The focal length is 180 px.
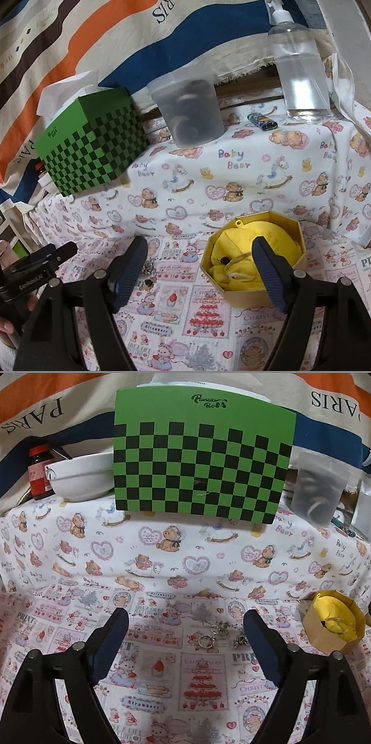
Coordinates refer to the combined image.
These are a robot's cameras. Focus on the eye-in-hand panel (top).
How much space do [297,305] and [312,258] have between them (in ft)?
0.58

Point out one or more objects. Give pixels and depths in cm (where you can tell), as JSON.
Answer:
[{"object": "clear spray bottle", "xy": [299, 66]}, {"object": "lighter", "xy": [263, 121], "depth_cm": 20.0}, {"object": "box", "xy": [245, 298], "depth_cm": 13.6}, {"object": "frosted plastic container", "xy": [187, 110], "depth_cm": 20.8}]

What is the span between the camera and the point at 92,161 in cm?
23.1

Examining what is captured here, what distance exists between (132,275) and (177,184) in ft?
0.57

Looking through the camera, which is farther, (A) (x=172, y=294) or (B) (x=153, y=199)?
(B) (x=153, y=199)

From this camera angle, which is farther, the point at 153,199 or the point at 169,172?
the point at 153,199

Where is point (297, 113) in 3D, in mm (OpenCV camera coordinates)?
(158, -106, 198)

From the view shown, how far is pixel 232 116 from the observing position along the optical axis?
0.908 feet

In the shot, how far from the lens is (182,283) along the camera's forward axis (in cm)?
21.3

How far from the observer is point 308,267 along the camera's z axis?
15.9 centimetres

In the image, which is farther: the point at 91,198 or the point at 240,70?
the point at 91,198

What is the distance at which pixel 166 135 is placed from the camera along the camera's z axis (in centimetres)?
32.6

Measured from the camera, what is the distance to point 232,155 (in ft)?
0.66

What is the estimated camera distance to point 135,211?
11.66 inches

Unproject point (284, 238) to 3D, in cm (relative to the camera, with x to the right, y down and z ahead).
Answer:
(11.5, 6.1, 17.5)

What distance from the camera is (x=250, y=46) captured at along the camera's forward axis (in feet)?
0.55

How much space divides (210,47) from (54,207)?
501 mm

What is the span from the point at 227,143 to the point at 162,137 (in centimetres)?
16.4
